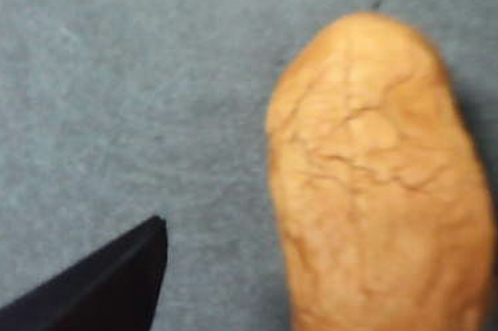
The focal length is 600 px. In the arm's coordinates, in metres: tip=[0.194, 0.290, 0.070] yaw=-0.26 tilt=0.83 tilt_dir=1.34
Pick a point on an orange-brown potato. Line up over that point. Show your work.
Orange-brown potato: at (382, 199)
Going straight down, the gripper lands at: (341, 235)
Error right in the image ≈ 0.008 m
Error up in the image ≈ 0.007 m
Image right, in the arm's axes = (cos(yaw), sin(yaw)) = (cos(-0.26), sin(-0.26)) = (0.966, -0.257)
Image up, in the arm's axes = (-sin(yaw), cos(yaw)) = (0.257, 0.966)
Move = error right · image right + error up · image up = 0.008 · (0.966, -0.257) + 0.007 · (0.257, 0.966) = (0.010, 0.005) m
Goal = tip + move = (0.194, 0.290) + (0.010, 0.005) = (0.204, 0.295) m
Distance to move = √(0.010² + 0.005²) = 0.011 m
Lined up before moving (within 0.02 m)? 0.011 < 0.02, so yes
